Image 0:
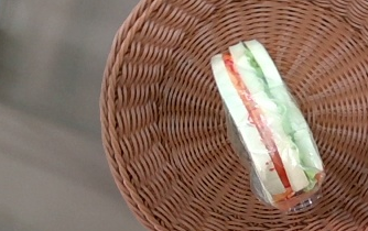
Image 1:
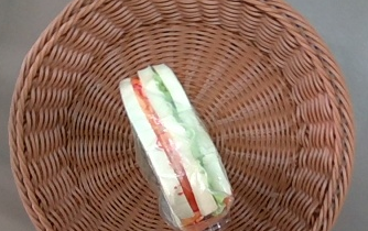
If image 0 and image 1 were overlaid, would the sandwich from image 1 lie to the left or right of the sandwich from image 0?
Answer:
Left.
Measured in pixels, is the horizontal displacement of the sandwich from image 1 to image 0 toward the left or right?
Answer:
Right.
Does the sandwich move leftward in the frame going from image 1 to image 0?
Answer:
No.
